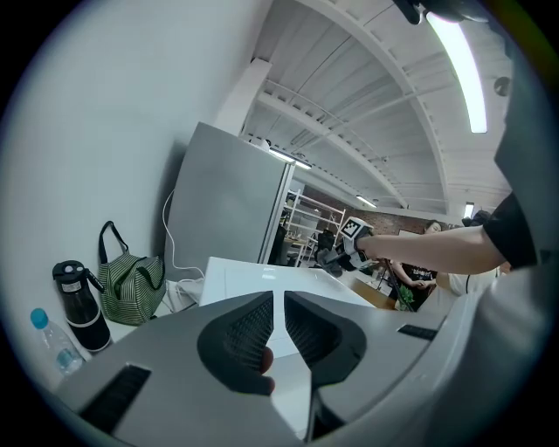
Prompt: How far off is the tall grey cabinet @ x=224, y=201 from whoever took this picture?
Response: It's about 0.598m away.

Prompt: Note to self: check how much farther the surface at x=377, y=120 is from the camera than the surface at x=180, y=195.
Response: Depth difference is 0.788m.

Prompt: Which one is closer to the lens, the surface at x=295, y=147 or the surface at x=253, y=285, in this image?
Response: The surface at x=253, y=285 is nearer.

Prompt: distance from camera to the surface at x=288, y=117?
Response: 1.637m, roughly.

